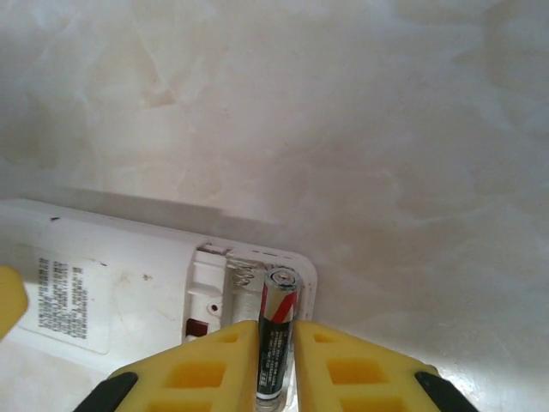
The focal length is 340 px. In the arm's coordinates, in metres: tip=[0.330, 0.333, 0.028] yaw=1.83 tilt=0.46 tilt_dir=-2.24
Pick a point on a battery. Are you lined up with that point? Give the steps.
Battery: pixel (278, 313)
Where the gripper would land: (276, 337)
Offset right in the image: about 0.001 m
Offset up in the image: about 0.008 m
Image right, in the arm's axes = (cos(yaw), sin(yaw)) = (cos(1.83), sin(1.83)) = (-0.256, 0.967)
Image up, in the arm's axes = (-sin(yaw), cos(yaw)) = (-0.967, -0.256)
Move = offset right * image right + offset up * image up = 0.001 * (-0.256, 0.967) + 0.008 * (-0.967, -0.256) = (-0.008, -0.001) m
New position = tip + move = (0.330, 0.333) + (-0.008, -0.001) = (0.322, 0.332) m
Distance to move = sqrt((-0.008)^2 + (-0.001)^2) = 0.008 m
Lined up (within 0.02 m)? 0.008 < 0.02, so yes
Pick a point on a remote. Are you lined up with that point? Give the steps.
Remote: pixel (111, 275)
Where the gripper would land: (276, 337)
Offset right in the image: about -0.056 m
Offset up in the image: about 0.013 m
Image right, in the arm's axes = (cos(yaw), sin(yaw)) = (cos(1.83), sin(1.83)) = (-0.256, 0.967)
Image up, in the arm's axes = (-sin(yaw), cos(yaw)) = (-0.967, -0.256)
Move = offset right * image right + offset up * image up = -0.056 * (-0.256, 0.967) + 0.013 * (-0.967, -0.256) = (0.002, -0.057) m
New position = tip + move = (0.330, 0.333) + (0.002, -0.057) = (0.332, 0.276) m
Distance to move = sqrt(0.002^2 + (-0.057)^2) = 0.057 m
Lined up (within 0.02 m)? 0.057 >= 0.02, so no
